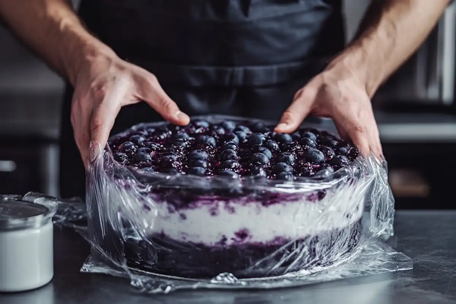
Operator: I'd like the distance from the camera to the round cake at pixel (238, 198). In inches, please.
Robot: 32.9 in
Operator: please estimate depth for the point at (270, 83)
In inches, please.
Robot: 48.0 in
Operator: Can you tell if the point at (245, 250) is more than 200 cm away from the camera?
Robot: no
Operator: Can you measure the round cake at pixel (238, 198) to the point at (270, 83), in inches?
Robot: 16.3 in
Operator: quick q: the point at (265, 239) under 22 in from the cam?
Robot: no
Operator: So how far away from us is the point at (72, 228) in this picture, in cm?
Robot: 105.3 cm
